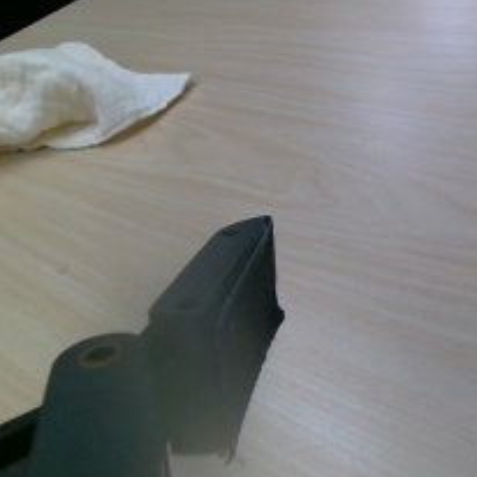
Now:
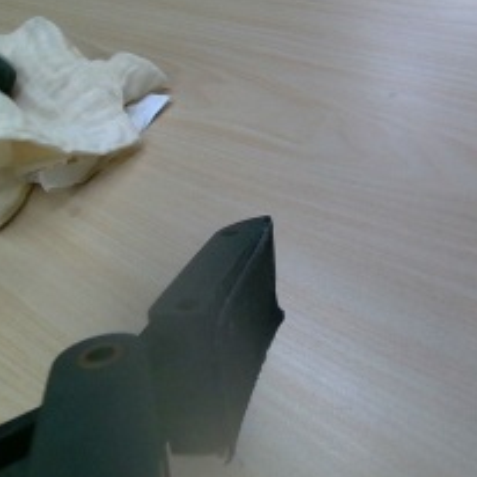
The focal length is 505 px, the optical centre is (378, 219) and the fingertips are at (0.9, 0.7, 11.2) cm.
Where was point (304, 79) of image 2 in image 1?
[280, 131]
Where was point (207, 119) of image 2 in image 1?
[188, 173]
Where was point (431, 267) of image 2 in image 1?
[401, 306]
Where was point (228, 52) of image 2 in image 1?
[209, 108]
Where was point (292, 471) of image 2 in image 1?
out of view
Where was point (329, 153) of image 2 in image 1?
[304, 201]
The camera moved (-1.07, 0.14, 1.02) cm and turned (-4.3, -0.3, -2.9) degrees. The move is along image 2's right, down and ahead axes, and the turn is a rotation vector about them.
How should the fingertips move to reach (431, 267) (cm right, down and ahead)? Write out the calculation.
Same point in image 1: (401, 306)
Lens distortion: small
Corrected for the turn = (401, 306) rotated by (4.3, 0.3, 2.9) degrees = (400, 269)
Disparity in x = 400 - 431 = -31 px
Pixels from centre = 400 - 378 = 22 px
Depth = (focal length * move right - pixels from centre * move ahead) / disparity = (505 * (-1.07) - 22 * 1.02) / (-31) = (-540.35 - 22.44) / (-31) = -562.79 / (-31) = 18.2 cm
Right of the camera = (x - centre x) * depth / focal length = (431 - 378) * 18.2 / 505 = 1.9 cm
Down from the camera = (y - centre y) * depth / focal length = (267 - 219) * 18.2 / 505 = 1.7 cm
Offset = (right, down, depth) - fingertips = (1.9, 1.7, 18.2) - (0.9, 0.7, 11.2) = (1.0, 1.0, 7.0) cm
If I closed now, would that point be between the fingertips? no
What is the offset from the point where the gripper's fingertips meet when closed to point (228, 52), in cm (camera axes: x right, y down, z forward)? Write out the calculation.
Same point in image 1: (209, 108)
Lens distortion: small, but there's too little parallax to triangulate reliably
Depth by eye ≈ 31.5 cm
Right of the camera ≈ -9.5 cm
Down from the camera ≈ -10.5 cm
Offset = (right, down, depth) - fingertips = (-9.5, -10.5, 31.5) - (0.9, 0.7, 11.2) = (-10.4, -11.2, 20.3) cm
If I closed now, would that point be between the fingertips? no
